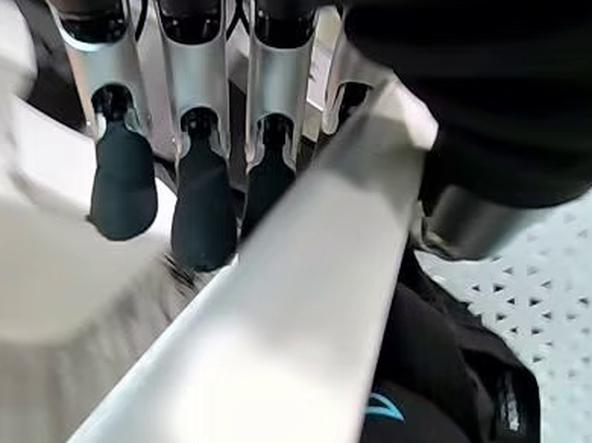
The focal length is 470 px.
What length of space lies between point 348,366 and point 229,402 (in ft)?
0.066

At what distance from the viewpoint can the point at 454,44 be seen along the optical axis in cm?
6.4

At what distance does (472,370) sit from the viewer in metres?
0.167

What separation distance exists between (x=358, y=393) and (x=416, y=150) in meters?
0.054

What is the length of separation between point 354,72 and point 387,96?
0.051 ft

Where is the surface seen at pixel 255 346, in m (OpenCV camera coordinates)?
(-0.006, 0.019, 0.071)

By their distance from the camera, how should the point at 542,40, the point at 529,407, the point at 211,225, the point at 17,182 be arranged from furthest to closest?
the point at 17,182, the point at 529,407, the point at 211,225, the point at 542,40

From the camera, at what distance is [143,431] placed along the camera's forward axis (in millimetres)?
63

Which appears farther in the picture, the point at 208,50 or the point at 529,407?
the point at 529,407

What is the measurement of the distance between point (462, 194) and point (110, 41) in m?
0.091

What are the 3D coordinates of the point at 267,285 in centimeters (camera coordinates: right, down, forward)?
(-0.5, 1.1, 7.9)

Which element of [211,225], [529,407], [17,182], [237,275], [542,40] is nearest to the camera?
[542,40]

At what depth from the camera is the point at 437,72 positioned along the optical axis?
0.069m

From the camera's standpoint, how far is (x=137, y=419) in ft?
0.208

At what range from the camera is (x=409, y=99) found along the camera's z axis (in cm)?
12.0

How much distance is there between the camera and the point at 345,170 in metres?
0.098

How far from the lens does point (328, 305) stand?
0.080 metres

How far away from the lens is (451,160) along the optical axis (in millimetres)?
90

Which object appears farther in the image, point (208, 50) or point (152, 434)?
point (208, 50)

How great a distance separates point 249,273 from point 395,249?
0.030 metres

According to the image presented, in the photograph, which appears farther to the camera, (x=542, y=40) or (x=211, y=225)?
(x=211, y=225)

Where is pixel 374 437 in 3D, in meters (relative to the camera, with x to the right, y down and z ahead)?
(0.017, 0.050, 0.115)
